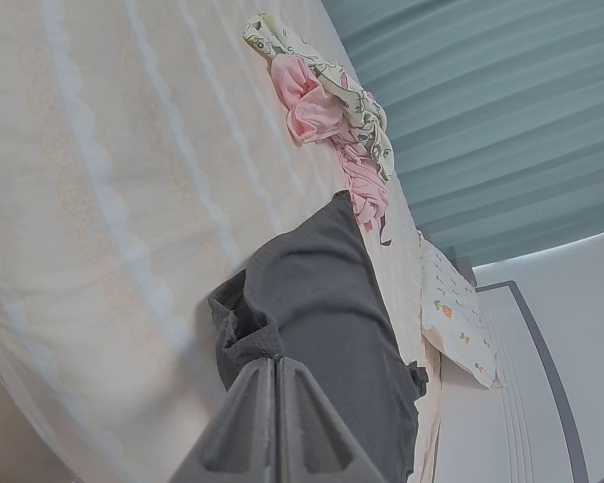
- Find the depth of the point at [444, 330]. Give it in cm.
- 83.8 cm
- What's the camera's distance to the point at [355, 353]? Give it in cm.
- 35.0 cm
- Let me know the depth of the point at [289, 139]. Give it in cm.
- 35.2 cm
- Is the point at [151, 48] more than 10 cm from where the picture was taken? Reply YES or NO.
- YES
